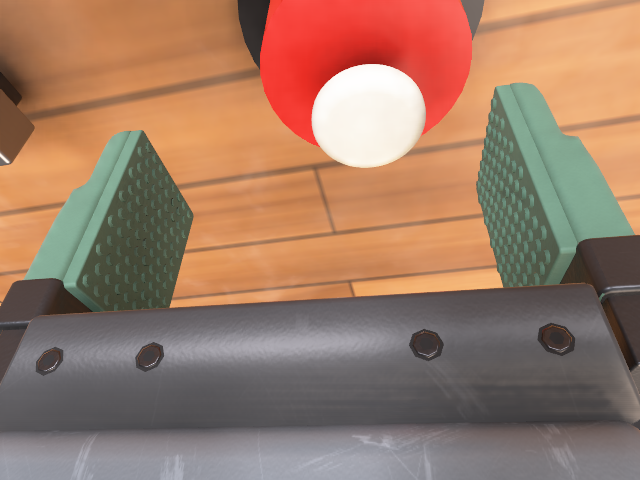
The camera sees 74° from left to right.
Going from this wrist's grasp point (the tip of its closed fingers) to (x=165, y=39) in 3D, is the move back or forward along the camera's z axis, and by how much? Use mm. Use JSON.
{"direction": "forward", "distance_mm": 50}

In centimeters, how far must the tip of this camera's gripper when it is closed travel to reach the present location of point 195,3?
9.2

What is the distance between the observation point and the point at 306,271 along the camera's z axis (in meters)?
0.317

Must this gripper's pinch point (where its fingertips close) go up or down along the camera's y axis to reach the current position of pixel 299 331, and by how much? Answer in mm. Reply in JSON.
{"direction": "down", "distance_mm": 38}

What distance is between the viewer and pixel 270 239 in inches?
11.30

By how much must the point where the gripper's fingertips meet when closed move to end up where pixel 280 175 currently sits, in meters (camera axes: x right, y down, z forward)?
(-0.022, -0.012, 0.111)

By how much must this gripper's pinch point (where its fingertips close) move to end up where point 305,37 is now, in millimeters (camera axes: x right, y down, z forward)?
(-4, -35, -6)

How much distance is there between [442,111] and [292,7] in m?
0.060

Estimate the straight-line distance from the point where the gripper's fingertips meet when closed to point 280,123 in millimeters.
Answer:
91

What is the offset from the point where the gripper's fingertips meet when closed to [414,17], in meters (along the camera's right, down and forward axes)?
(0.026, -0.038, -0.010)

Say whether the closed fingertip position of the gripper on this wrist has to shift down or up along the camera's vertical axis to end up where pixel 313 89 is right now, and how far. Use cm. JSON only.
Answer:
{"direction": "up", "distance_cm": 2.4}

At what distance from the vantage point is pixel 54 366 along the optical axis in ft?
0.229

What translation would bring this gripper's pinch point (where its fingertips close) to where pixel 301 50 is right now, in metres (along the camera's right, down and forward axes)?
(-0.005, -0.032, -0.003)

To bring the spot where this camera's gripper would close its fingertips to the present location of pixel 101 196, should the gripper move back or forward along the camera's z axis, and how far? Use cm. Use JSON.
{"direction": "back", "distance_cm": 2.4}

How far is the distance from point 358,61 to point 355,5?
0.016 meters

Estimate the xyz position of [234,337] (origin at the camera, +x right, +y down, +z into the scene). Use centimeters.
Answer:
(-1.4, 1.5, 6.8)

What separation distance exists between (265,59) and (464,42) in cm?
6.0

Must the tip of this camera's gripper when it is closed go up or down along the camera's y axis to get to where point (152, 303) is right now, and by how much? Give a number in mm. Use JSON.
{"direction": "down", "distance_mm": 41}

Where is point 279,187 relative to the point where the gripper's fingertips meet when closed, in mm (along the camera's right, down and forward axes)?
(-23, -6, 118)

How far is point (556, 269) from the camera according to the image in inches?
3.17
